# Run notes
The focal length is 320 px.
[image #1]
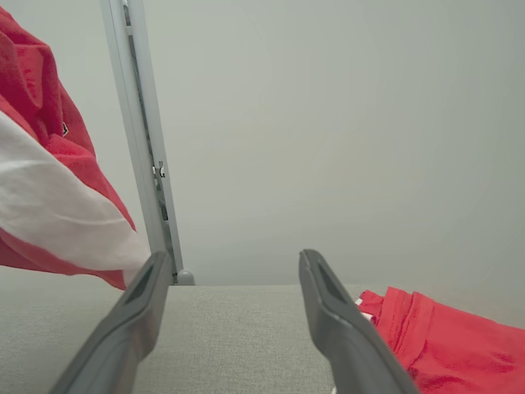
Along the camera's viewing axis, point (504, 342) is 29 centimeters out.
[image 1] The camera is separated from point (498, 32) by 57 centimeters.
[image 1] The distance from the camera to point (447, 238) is 68 centimeters.
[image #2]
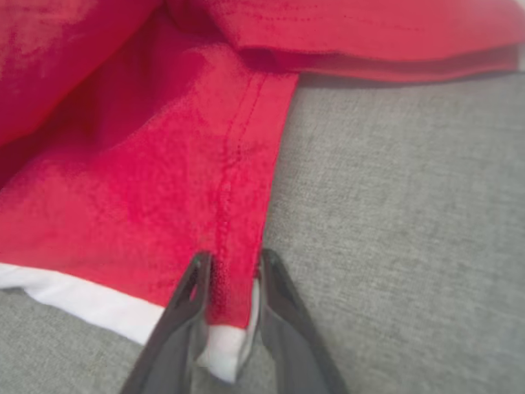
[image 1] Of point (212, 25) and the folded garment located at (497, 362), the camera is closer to the folded garment located at (497, 362).
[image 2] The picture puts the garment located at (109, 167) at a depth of 12 centimeters.
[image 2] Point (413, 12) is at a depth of 11 centimeters.
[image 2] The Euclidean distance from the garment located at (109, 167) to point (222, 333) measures 7 centimeters.
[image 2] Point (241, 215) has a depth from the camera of 10 centimeters.
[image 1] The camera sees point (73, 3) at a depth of 57 centimeters.
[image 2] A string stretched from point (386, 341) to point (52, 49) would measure 13 centimeters.
